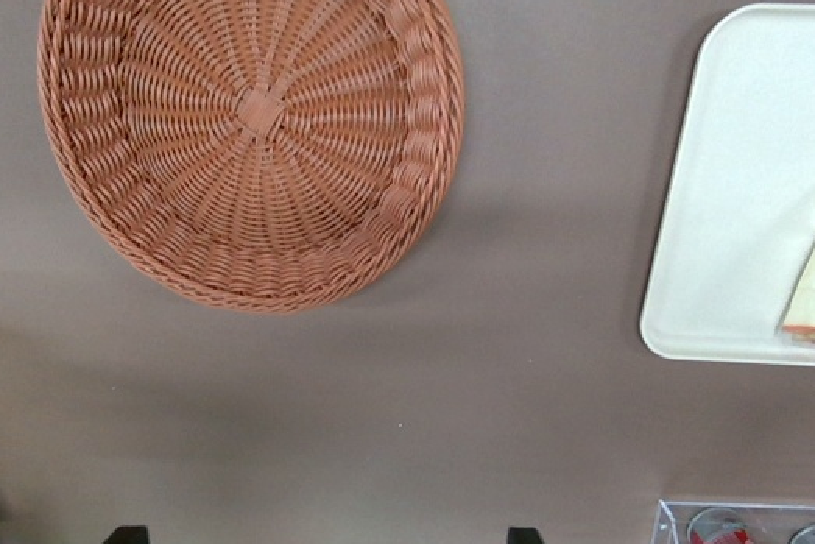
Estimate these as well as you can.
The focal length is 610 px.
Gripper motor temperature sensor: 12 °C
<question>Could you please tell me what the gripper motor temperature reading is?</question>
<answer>The gripper motor temperature reading is 12 °C.</answer>
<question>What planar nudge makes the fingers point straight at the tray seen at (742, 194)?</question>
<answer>Go 0.294 m to the right and 0.114 m up.</answer>
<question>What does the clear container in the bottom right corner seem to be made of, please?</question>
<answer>Clear plastic or acrylic</answer>
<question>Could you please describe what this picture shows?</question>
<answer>A round brown wicker basket, a white tray with something partly visible on it, and a clear container holding round items sit on a grey-brown surface, with two dark gripper tips at the bottom edge.</answer>
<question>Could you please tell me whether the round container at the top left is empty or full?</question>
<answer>It looks empty</answer>
